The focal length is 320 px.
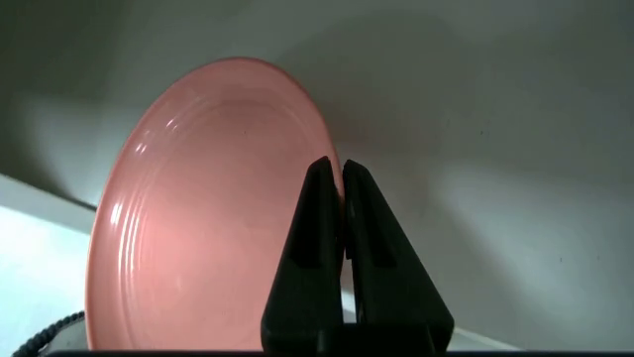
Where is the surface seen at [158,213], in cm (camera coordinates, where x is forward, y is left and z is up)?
(18.5, 8.9, -2.0)

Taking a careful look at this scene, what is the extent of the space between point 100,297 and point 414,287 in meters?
0.176

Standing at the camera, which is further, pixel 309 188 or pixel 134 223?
pixel 134 223

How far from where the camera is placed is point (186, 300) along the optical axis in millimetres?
164

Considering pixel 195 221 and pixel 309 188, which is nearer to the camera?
pixel 309 188

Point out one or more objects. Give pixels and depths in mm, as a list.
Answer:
- pink plate [198,207]: 175 mm

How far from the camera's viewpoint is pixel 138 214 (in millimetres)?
189

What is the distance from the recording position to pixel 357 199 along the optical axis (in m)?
0.101

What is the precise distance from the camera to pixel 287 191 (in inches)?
5.88

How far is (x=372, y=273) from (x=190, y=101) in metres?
0.151

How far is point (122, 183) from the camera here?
0.631ft

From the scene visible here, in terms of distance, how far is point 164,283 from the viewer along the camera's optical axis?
172mm

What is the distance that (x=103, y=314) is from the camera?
170 mm

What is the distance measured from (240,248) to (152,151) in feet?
0.281

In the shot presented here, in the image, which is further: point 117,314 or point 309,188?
point 117,314

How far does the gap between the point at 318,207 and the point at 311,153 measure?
4.8 centimetres

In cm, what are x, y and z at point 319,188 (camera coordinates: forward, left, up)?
(10.7, -0.2, -0.3)

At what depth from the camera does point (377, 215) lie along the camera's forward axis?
0.308 feet
